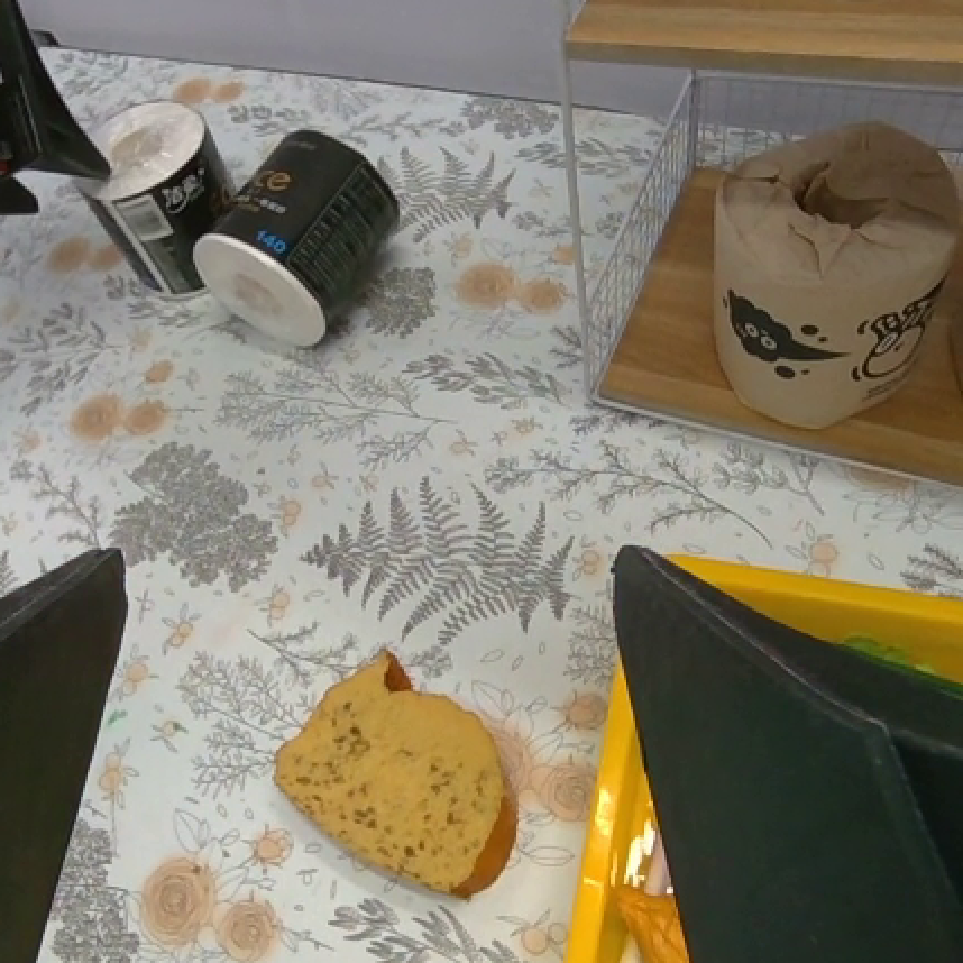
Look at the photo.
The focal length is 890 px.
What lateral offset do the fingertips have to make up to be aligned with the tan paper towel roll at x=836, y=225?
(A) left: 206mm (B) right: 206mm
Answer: B
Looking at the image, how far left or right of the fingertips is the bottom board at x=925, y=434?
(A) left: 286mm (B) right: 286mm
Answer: B
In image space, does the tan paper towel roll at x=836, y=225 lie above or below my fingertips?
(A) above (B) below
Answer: A
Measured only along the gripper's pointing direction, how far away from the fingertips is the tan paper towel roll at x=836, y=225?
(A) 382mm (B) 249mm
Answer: B
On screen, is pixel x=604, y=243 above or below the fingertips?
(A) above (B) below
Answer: A
